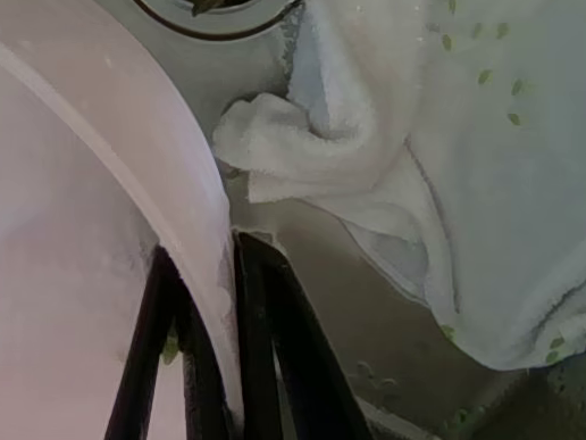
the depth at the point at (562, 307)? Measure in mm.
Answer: 419
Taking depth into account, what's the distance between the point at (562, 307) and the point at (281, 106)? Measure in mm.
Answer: 184
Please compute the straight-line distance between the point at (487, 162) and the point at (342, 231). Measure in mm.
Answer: 93
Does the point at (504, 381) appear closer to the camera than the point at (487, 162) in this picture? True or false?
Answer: False
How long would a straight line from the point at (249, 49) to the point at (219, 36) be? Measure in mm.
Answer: 18
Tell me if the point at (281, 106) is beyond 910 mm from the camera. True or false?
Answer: False
